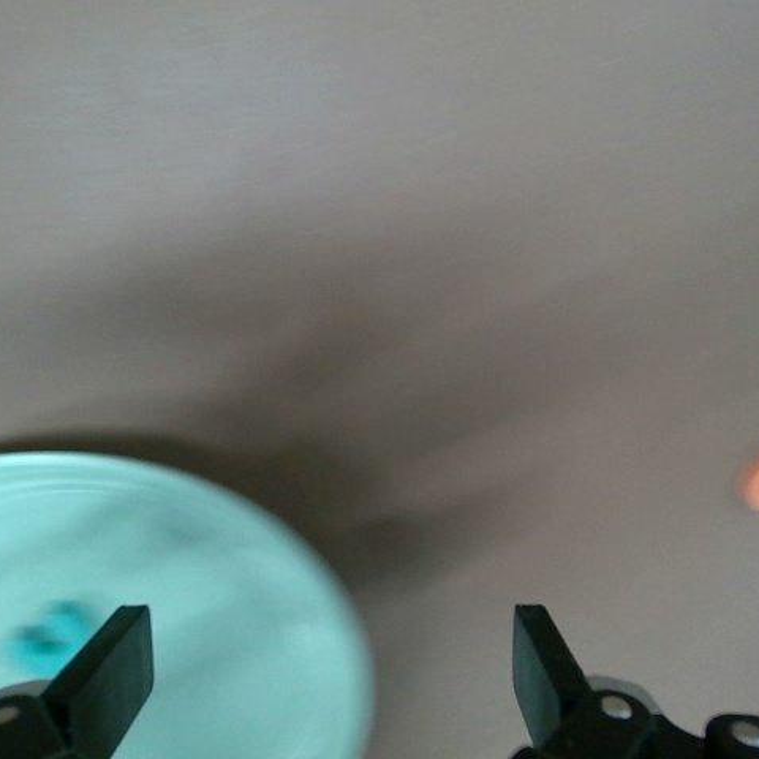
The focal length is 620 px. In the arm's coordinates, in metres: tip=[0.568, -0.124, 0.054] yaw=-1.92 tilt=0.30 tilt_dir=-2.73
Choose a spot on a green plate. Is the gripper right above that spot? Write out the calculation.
Green plate: at (0, 557)
Going straight down, the gripper lands at: (308, 508)
Offset right in the picture ≈ -0.098 m
Offset up in the picture ≈ 0.001 m
Picture right, in the arm's axes = (cos(yaw), sin(yaw)) = (cos(-1.92), sin(-1.92)) = (-0.342, -0.940)
Picture up, in the arm's axes = (-sin(yaw), cos(yaw)) = (0.940, -0.342)
Move = offset right × picture right + offset up × picture up = -0.098 × (-0.342, -0.940) + 0.001 × (0.940, -0.342) = (0.034, 0.092) m
New position = tip + move = (0.568, -0.124) + (0.034, 0.092) = (0.602, -0.032) m
Length of the move = √(0.034² + 0.092²) = 0.098 m
Lined up (within 0.02 m)? 0.098 ≥ 0.02, so no
